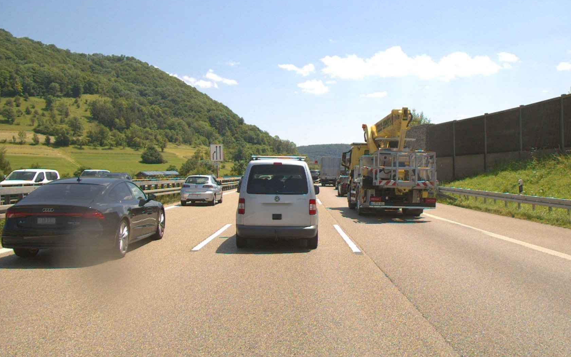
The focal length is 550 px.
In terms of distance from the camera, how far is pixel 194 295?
704 cm

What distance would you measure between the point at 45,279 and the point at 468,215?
16.9 metres

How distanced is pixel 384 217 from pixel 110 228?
1255 centimetres

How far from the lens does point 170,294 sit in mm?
7071

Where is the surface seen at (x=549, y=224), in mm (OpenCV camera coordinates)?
(8401, 1402, 17193)

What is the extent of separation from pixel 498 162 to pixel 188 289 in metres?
35.3

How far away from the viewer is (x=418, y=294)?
706 cm

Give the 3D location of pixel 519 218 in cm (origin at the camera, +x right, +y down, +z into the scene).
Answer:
(859, 138, 1979)

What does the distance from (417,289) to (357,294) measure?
89 centimetres

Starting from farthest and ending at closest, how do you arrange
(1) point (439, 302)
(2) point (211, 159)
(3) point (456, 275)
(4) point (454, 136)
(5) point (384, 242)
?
(2) point (211, 159)
(4) point (454, 136)
(5) point (384, 242)
(3) point (456, 275)
(1) point (439, 302)

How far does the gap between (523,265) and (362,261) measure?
109 inches

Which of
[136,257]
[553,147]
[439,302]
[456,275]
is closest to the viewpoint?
[439,302]

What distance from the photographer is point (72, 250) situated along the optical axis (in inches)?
343

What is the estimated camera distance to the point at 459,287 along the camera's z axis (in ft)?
24.5

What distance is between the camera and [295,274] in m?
8.58

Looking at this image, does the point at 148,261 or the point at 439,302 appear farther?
the point at 148,261

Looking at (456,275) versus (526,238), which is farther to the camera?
(526,238)

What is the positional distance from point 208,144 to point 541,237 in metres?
42.0

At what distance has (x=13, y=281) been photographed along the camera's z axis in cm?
786

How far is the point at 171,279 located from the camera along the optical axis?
819 cm

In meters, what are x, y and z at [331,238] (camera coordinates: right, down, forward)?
(1.14, 1.40, 13.36)

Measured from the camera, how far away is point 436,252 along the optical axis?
10838 mm

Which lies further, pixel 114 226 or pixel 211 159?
pixel 211 159
